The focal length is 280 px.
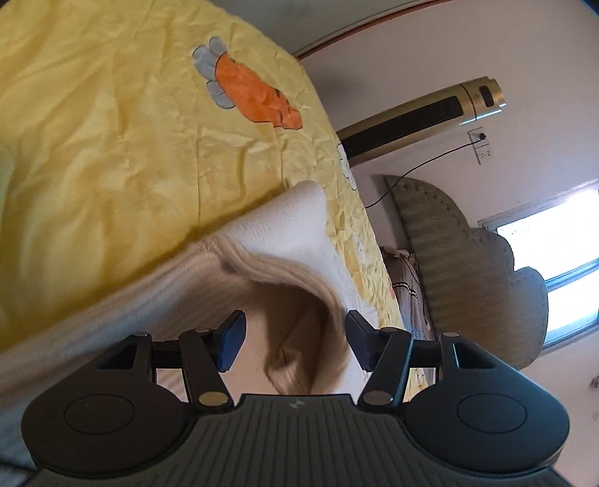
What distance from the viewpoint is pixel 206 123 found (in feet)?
0.616

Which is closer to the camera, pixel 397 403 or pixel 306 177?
pixel 397 403

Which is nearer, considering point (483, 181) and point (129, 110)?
point (129, 110)

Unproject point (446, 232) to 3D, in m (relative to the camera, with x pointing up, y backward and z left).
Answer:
(0.084, -1.195, -0.712)

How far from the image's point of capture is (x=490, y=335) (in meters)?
1.285

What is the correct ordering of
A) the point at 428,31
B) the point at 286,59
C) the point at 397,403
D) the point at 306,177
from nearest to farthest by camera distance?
the point at 397,403 → the point at 306,177 → the point at 286,59 → the point at 428,31

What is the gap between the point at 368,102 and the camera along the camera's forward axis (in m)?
1.114

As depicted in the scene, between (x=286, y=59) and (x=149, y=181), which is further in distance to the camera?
(x=286, y=59)

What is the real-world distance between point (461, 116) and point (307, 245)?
29.82 inches

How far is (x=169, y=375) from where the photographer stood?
0.110 m

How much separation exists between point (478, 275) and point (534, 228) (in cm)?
42.2

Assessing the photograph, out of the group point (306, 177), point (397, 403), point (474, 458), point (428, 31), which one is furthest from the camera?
point (428, 31)

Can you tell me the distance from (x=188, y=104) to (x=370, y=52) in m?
1.230

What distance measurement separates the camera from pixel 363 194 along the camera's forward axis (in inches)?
50.31

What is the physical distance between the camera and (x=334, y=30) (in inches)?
37.92

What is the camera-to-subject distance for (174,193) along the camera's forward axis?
147 mm

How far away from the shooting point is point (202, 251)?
145 millimetres

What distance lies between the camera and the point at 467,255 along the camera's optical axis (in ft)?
3.908

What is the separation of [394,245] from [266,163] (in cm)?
118.2

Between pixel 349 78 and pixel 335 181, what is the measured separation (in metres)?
0.956

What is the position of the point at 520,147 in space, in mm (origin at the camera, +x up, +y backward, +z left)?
(486, -938, -1059)

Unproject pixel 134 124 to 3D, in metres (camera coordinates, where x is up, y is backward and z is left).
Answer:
(0.071, -0.128, 0.091)

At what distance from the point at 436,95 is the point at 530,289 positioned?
1.181 m
